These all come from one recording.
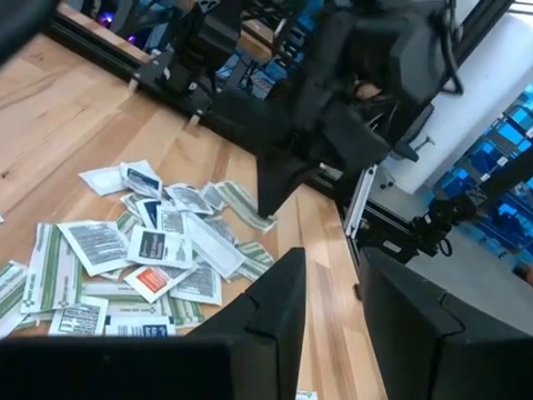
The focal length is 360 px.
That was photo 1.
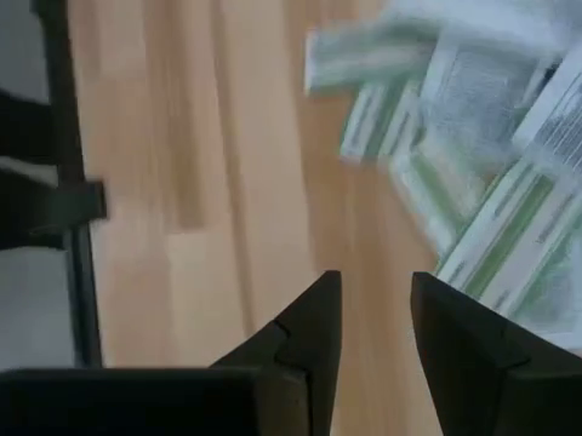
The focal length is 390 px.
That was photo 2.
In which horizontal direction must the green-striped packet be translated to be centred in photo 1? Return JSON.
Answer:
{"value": "right"}
